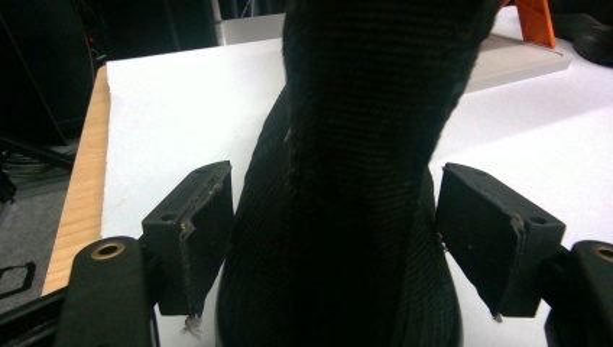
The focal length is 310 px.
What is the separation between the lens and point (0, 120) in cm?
113.7

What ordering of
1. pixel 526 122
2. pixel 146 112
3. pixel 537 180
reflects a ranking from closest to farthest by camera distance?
pixel 537 180 < pixel 526 122 < pixel 146 112

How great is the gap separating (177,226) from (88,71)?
1445mm

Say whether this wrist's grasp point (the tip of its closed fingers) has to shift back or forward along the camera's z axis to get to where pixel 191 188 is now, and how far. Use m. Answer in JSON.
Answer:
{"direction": "back", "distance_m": 0.031}

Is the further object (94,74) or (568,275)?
(94,74)

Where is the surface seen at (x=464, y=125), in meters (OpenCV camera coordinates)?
(0.129, -0.040, 0.255)

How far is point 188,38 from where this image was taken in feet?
5.283

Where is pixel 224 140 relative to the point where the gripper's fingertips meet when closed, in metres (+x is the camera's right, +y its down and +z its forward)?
(-0.073, -0.033, 0.131)

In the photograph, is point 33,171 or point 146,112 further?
point 33,171

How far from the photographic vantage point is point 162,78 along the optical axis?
0.353 meters

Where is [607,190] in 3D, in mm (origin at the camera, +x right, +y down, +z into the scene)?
(183, 10, 189)

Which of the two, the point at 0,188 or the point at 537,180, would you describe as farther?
the point at 0,188

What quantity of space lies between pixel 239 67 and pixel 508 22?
470 mm

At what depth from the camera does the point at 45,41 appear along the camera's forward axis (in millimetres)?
1073

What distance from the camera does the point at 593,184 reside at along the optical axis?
0.194m

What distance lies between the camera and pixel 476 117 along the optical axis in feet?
0.870

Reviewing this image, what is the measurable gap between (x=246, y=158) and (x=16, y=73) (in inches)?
51.86

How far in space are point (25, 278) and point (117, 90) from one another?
87.4 centimetres

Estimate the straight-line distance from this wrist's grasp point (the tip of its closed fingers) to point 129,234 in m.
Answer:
0.122

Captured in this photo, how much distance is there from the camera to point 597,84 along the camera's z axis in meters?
0.315

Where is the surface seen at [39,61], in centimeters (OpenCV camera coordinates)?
(-93.1, -39.3, 108.7)

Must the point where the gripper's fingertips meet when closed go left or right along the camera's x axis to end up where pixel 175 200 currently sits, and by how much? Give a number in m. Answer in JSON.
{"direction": "left", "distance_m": 0.042}

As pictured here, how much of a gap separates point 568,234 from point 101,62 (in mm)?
1761

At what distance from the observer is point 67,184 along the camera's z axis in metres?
1.164

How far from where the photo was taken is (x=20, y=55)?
105.0 centimetres

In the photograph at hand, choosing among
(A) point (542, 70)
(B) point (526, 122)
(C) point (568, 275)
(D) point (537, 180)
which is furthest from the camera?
(A) point (542, 70)

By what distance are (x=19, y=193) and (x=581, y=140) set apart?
154.3 centimetres
